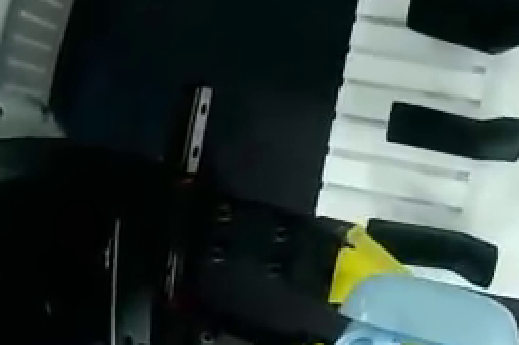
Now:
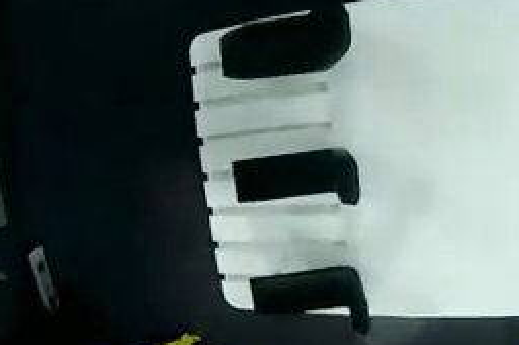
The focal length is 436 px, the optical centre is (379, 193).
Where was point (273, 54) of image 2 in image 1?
[460, 25]
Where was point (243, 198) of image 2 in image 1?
[392, 137]
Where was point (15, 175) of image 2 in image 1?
[81, 67]
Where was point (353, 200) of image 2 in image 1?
[514, 157]
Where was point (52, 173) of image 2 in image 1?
[134, 74]
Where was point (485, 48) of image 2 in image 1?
out of view
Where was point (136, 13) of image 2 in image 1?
out of view
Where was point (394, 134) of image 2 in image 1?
out of view
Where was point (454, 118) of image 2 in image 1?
out of view
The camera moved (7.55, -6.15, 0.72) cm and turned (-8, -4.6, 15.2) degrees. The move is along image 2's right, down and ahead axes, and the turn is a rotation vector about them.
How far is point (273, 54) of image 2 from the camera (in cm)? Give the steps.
Same point in image 1: (460, 25)
Lens distortion: too large to triangulate
Estimated depth ~ 17.8 cm
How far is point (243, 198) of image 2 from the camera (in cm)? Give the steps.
Same point in image 1: (392, 137)
Lens distortion: too large to triangulate
Estimated depth ~ 19.7 cm
